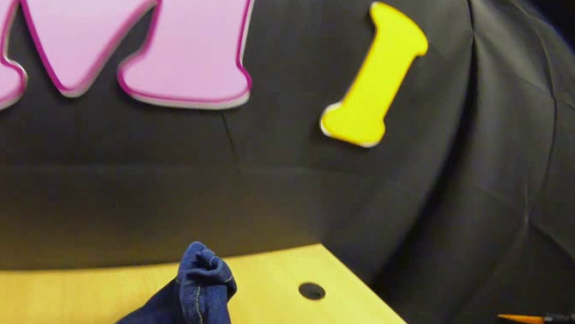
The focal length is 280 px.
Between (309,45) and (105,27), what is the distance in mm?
203

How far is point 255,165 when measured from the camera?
350mm

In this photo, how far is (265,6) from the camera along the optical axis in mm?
237

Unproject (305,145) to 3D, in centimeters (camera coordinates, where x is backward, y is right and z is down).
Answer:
(-37.1, 2.4, -2.5)

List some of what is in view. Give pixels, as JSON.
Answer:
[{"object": "dark blue jeans", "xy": [205, 277]}]

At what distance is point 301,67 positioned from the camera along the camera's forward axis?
29.7 centimetres

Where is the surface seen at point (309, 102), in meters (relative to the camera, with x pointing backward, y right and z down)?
(-0.330, 0.029, -0.081)

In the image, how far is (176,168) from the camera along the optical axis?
29.5cm

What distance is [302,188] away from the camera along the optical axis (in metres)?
0.424

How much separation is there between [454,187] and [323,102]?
0.525 meters

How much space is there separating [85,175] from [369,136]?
391 mm

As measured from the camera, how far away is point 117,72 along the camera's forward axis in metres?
0.199

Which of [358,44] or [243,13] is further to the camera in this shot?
[358,44]

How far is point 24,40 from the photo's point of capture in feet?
0.432

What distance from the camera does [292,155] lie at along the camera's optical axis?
1.214 feet

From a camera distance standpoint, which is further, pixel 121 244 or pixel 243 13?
pixel 121 244

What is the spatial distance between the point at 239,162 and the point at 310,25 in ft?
0.670

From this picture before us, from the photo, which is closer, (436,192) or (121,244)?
(121,244)
